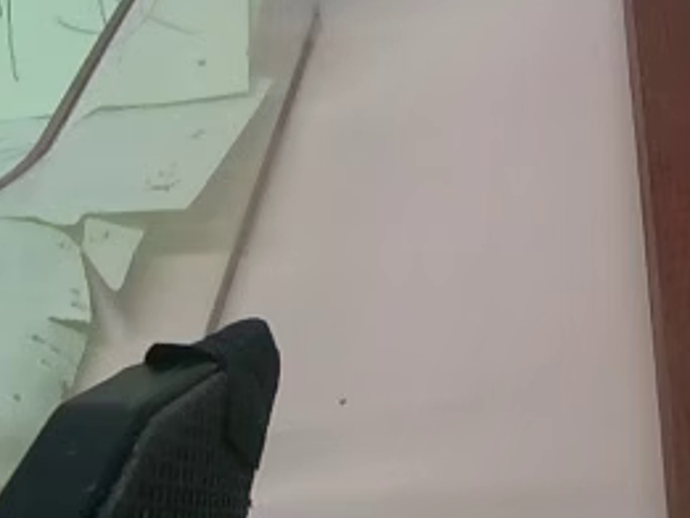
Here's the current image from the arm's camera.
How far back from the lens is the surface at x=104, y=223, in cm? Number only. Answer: 18.3
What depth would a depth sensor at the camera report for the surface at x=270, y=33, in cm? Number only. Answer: 21.9
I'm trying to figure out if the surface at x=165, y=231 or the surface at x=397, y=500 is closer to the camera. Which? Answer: surface at x=397, y=500
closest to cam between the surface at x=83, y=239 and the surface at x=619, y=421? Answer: surface at x=619, y=421
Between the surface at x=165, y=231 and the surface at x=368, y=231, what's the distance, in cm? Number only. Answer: 3.4
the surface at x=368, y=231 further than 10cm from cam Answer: yes
